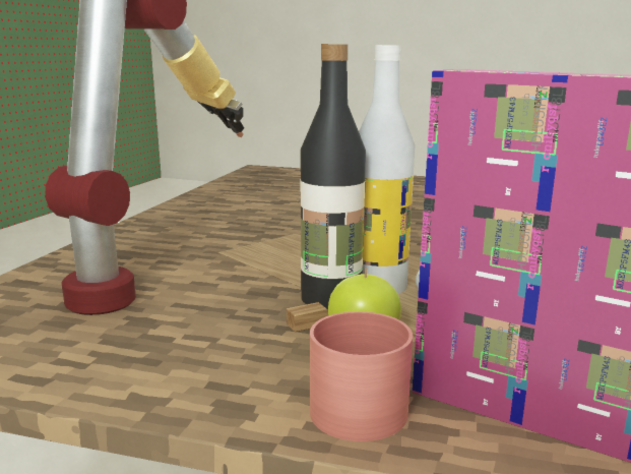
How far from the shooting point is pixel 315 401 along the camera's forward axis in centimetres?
50.6

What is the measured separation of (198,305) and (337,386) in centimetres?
31.7

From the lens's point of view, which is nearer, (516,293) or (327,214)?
(516,293)

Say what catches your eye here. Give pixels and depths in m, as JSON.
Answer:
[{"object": "block", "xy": [305, 315], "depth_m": 0.684}, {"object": "bottle", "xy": [387, 175], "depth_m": 0.737}, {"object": "mug", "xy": [360, 381], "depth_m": 0.475}, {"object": "box", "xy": [565, 247], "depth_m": 0.452}]

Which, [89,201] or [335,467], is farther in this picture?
[89,201]

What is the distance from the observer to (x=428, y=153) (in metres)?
0.50

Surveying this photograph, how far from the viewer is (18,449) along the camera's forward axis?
163.0 cm

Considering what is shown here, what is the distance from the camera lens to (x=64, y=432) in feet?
1.74

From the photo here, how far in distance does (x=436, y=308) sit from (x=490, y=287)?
5.4cm

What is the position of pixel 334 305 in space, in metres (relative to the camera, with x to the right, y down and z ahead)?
(0.020, 0.071, 0.636)

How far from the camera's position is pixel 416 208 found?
1.22 m

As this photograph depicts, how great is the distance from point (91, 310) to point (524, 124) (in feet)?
1.71

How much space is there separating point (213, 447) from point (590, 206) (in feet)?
1.11

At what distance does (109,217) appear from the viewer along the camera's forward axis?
71.1 cm

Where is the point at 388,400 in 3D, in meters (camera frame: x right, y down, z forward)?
(0.058, 0.130, 0.486)

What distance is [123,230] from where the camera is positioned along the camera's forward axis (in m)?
1.06

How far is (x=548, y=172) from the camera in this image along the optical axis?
44.7 cm
